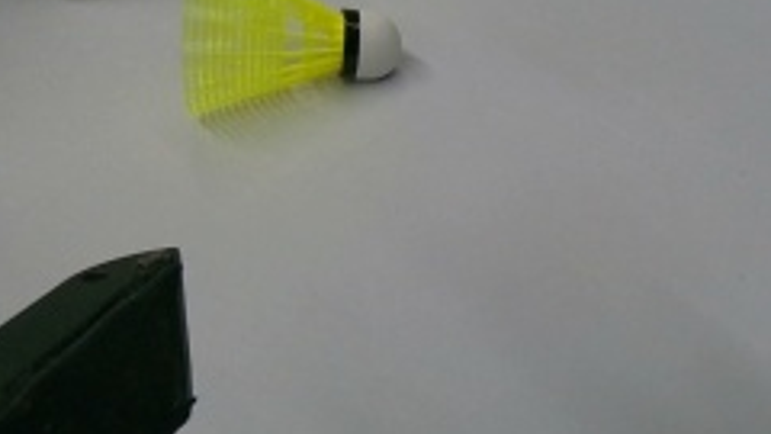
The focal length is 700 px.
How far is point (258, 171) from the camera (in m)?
0.247
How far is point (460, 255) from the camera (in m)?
0.214
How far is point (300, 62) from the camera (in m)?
0.267
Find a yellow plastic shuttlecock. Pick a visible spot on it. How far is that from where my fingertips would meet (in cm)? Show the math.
Where the fingertips would meet: pixel (513, 259), depth ≈ 11.2 cm
Yellow plastic shuttlecock: pixel (271, 43), depth ≈ 25.9 cm
Forward = object depth - fingertip depth = 25.9 - 11.2 = 14.7 cm
Right of the fingertips ≈ -7.8 cm
Down from the fingertips ≈ -7.1 cm
Straight-line distance = √(forward² + right² + down²) = √(14.7² + (-7.8)² + (-7.1)²) = 18.1 cm
